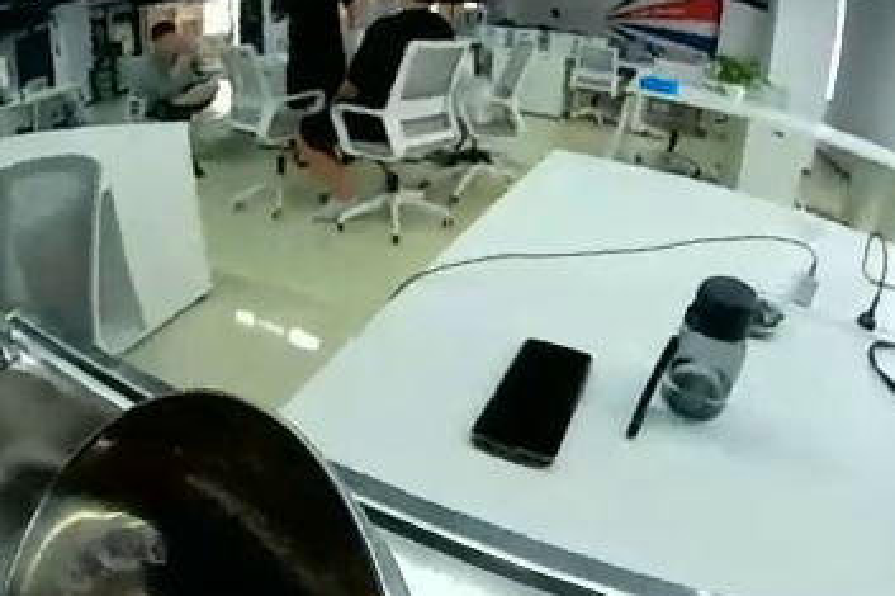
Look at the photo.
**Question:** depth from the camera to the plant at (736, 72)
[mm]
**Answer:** About 3086mm

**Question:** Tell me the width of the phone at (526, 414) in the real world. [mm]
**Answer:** About 76mm

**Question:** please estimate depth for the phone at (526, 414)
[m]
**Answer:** About 0.471m

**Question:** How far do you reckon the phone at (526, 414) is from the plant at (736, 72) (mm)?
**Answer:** About 3990mm

